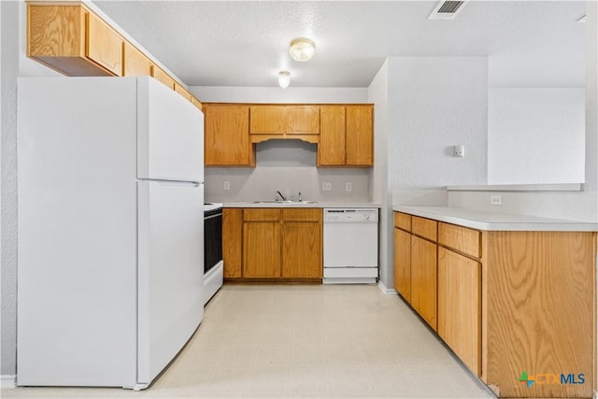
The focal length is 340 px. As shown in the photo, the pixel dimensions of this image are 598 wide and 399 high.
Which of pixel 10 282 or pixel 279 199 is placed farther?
pixel 279 199

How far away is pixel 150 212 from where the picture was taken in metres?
1.75

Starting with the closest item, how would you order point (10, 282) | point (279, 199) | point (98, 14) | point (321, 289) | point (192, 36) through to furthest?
point (10, 282)
point (98, 14)
point (192, 36)
point (321, 289)
point (279, 199)

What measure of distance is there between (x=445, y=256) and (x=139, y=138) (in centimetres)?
192

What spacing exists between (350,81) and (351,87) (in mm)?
251

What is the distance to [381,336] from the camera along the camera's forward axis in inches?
95.4

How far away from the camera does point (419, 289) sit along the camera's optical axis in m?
2.67

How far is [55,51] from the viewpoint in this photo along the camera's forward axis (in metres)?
2.03

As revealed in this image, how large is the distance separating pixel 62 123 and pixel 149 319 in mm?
1089

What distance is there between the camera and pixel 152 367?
1789 millimetres

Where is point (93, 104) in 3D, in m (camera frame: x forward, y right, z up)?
(1.74, -1.04, 0.48)

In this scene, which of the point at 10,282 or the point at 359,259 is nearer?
the point at 10,282

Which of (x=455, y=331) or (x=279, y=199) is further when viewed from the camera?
(x=279, y=199)

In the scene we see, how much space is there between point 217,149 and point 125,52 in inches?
64.0

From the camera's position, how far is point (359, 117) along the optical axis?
4.13 meters

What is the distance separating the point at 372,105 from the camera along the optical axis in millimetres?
4098

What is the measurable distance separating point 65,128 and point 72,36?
80 cm

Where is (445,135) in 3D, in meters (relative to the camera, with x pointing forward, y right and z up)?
(3.40, 1.45, 0.64)

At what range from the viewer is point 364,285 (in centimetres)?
378

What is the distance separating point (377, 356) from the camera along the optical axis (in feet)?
7.00

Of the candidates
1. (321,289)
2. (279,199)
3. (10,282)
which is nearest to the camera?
(10,282)

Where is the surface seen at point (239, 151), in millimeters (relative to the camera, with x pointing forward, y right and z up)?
(4176, -723, 581)

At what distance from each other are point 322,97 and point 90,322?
11.8 feet
